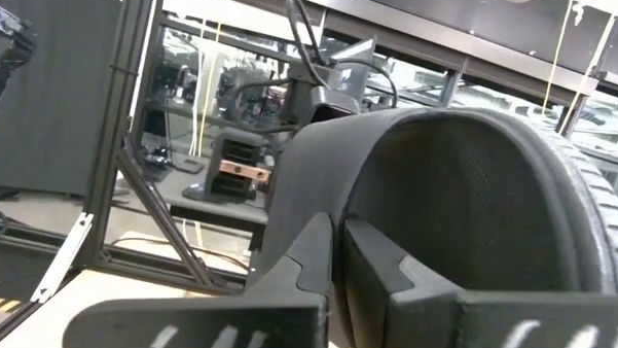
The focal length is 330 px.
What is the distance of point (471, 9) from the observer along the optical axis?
3.23 metres

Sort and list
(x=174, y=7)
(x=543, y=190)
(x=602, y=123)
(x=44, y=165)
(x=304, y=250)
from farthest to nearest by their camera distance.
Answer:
(x=602, y=123) > (x=174, y=7) > (x=44, y=165) > (x=543, y=190) > (x=304, y=250)

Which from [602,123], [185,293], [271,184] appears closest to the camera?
[271,184]

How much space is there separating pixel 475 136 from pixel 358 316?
83 millimetres

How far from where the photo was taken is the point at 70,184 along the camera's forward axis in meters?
2.50

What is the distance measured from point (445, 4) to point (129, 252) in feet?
11.64

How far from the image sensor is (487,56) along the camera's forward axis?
332.9 cm

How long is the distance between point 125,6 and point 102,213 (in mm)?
361

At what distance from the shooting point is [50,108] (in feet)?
7.62

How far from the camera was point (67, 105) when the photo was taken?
237.0cm

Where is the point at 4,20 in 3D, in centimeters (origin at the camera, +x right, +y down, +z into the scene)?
(-50.6, -25.6, 54.6)

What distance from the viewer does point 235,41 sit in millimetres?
3264

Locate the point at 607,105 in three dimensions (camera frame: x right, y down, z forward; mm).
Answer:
(3274, -751, 3616)

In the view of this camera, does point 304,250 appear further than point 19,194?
No

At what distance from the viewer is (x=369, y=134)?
4.47 inches

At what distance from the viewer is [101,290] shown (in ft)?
1.86

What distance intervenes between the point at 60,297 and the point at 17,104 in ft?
7.92

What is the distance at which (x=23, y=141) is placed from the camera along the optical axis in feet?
7.54

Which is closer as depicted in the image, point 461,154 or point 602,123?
point 461,154

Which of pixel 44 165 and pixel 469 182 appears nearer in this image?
pixel 469 182

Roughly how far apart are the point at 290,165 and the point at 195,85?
3.53 meters

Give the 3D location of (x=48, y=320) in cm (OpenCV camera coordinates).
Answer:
(-37.5, 21.1, 47.7)

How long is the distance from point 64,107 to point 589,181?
9.705 feet
